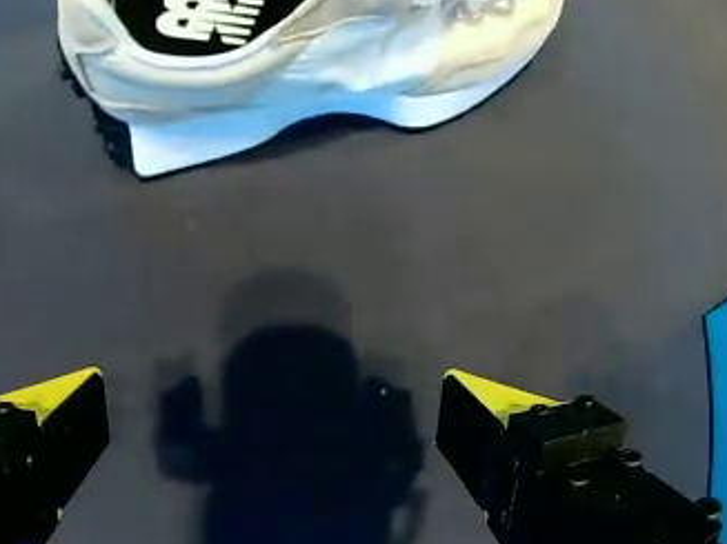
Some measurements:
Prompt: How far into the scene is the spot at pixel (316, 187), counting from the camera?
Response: 24.5cm.

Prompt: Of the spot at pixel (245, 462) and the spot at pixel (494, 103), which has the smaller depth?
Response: The spot at pixel (245, 462).

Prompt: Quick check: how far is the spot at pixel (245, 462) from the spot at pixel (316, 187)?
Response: 15.1cm.

